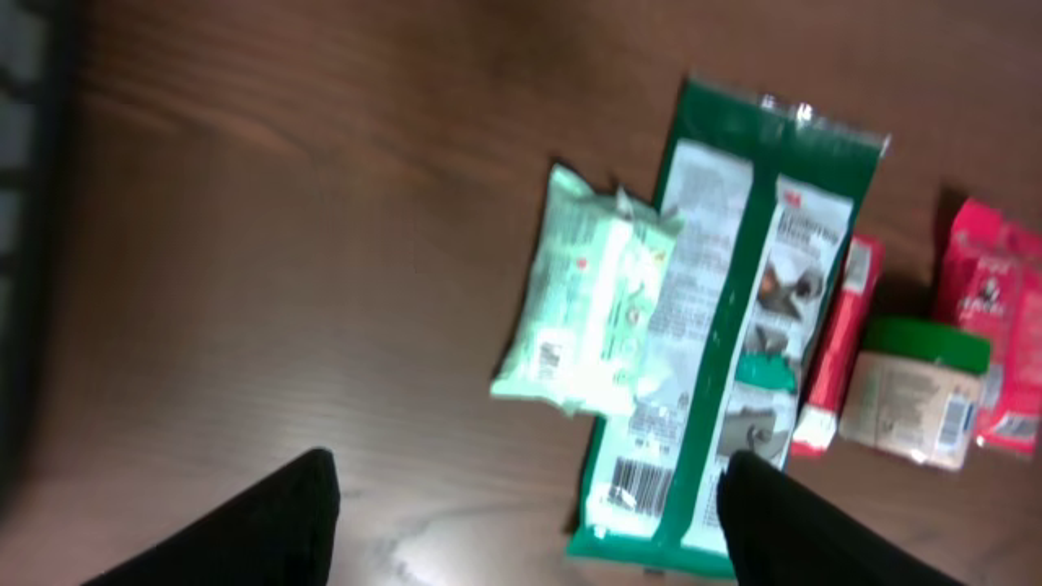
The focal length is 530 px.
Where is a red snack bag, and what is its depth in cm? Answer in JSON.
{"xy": [989, 293], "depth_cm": 36.1}
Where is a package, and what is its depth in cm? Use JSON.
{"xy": [606, 236], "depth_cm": 28.9}
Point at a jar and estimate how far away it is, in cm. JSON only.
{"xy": [917, 380], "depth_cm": 31.5}
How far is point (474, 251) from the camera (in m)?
0.308
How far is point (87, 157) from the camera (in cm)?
26.4
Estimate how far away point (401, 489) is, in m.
0.306
